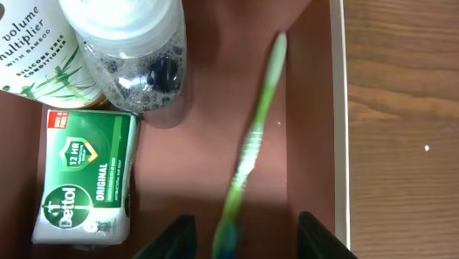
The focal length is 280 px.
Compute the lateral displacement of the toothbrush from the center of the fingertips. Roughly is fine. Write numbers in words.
ten millimetres to the left
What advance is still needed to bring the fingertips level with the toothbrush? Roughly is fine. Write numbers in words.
eighty-six millimetres
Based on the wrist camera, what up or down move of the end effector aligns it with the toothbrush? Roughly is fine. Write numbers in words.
one hundred millimetres down
